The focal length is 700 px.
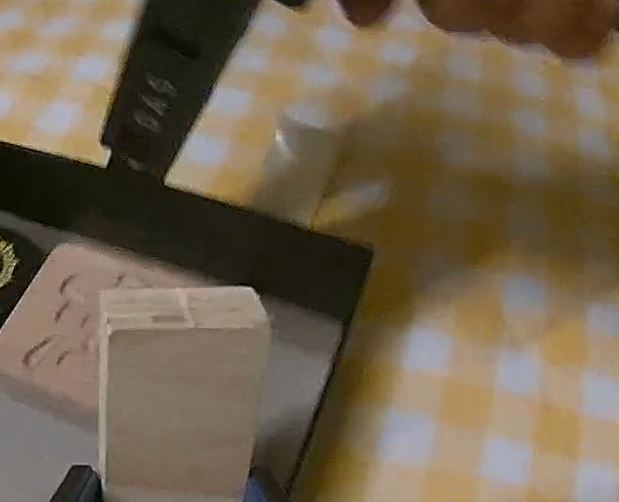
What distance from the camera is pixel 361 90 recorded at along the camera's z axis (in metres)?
0.382

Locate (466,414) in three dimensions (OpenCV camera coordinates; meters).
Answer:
(0.062, 0.062, 0.262)

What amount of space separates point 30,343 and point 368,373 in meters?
0.130

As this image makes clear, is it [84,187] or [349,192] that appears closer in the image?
[84,187]

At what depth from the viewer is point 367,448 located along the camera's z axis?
0.250 metres

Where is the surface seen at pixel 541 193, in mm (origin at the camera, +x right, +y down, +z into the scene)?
(119, -30, 342)

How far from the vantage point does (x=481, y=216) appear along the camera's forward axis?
1.076ft

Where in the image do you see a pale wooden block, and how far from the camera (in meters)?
(177,388), 0.120 meters

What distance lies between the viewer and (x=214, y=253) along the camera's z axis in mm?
253

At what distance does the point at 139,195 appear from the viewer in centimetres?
24.0

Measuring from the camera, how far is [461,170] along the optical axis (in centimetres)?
34.6

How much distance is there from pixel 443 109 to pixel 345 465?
211 millimetres

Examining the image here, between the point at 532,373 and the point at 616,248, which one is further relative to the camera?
the point at 616,248

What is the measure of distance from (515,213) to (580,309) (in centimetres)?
5.8

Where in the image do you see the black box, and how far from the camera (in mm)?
[24, 157], 242 mm

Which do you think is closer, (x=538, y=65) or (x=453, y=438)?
(x=453, y=438)

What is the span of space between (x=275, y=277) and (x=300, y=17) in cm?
23.3

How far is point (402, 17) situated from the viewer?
0.437 meters

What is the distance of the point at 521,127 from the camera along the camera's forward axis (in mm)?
373
